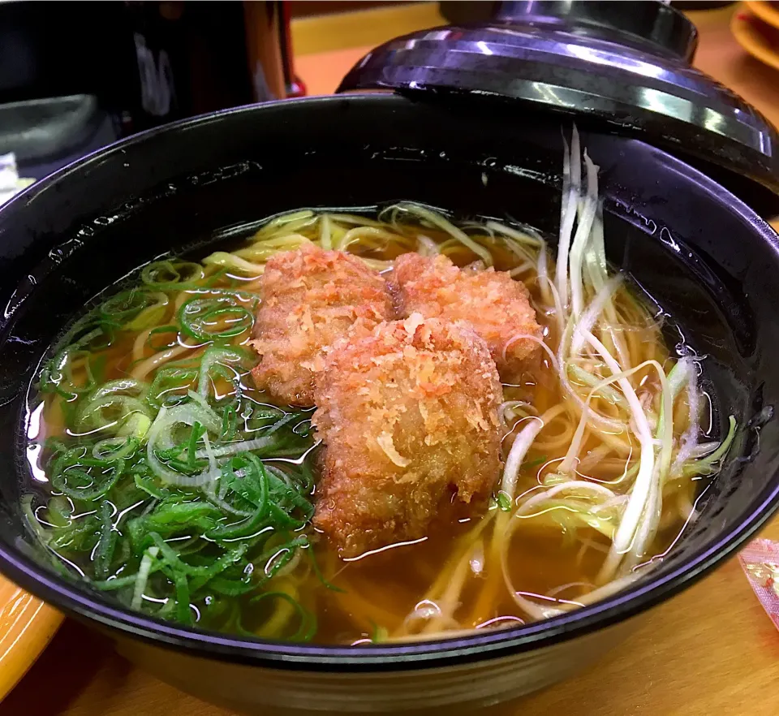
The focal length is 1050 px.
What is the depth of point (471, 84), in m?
0.210
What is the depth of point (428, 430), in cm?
17.0
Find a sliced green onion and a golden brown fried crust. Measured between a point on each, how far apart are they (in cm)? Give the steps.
Sliced green onion: pixel (213, 315), depth ≈ 21.8 cm
Golden brown fried crust: pixel (405, 433), depth ≈ 17.0 cm
Difference in the image plane ≈ 4.4 cm
Depth difference = 21.8 - 17.0 = 4.8 cm
Straight-line distance = √(difference in the image plane² + depth difference²) = √(4.4² + 4.8²) = 6.5 cm
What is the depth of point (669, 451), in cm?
18.7
